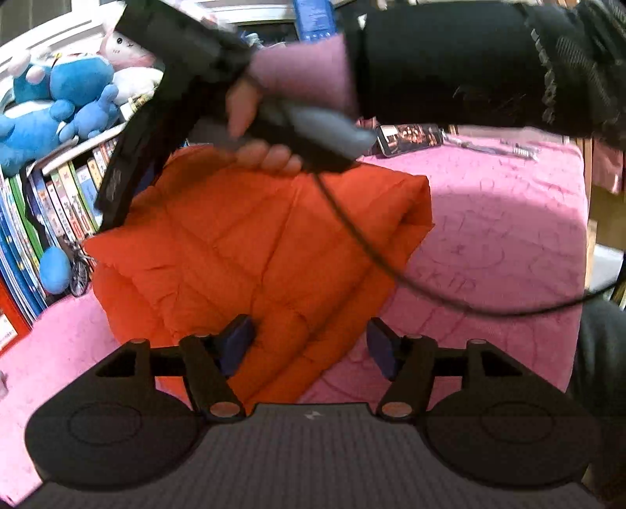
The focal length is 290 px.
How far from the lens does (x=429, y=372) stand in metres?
0.07

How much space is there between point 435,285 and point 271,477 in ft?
0.61

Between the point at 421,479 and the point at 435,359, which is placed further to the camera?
the point at 435,359

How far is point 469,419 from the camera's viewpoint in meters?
0.05

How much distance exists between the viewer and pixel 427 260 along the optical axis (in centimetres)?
22.8

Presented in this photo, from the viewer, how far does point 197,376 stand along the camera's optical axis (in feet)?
0.24

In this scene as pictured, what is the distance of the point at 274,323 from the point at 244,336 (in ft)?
0.07

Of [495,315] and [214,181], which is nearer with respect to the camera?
[495,315]

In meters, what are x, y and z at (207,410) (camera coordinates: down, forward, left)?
(0.037, 0.058, 0.024)

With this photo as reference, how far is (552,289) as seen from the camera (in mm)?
151

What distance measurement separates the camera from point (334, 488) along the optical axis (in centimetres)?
3.8

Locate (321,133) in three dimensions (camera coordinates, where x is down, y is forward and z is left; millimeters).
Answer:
(-75, 175, -5)

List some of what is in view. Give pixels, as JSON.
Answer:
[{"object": "orange puffy jacket", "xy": [250, 250]}]

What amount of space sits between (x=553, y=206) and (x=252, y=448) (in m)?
0.35

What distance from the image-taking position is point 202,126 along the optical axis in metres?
0.17

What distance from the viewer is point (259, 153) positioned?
18.0cm

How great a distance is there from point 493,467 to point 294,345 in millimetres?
114

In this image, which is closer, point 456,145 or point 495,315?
point 495,315
